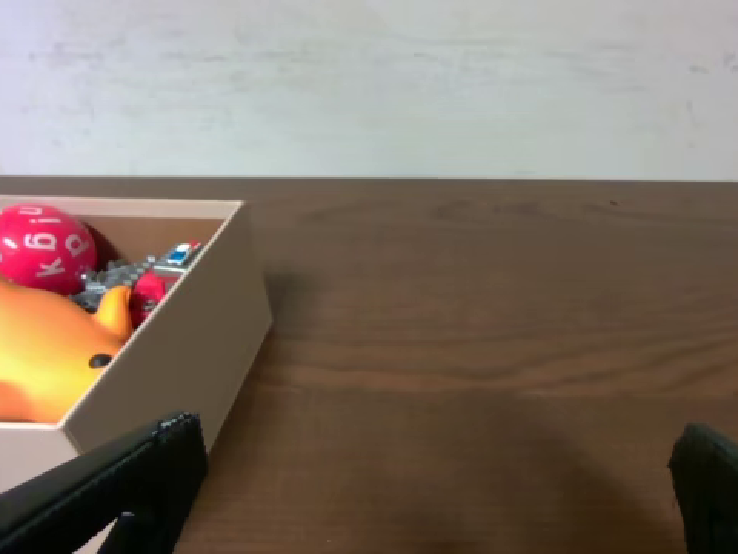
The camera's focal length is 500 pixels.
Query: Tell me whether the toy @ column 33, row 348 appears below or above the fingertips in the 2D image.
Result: above
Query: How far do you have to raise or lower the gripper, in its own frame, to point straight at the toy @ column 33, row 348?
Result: down by 0.064 m
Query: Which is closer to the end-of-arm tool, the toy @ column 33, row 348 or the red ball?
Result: toy
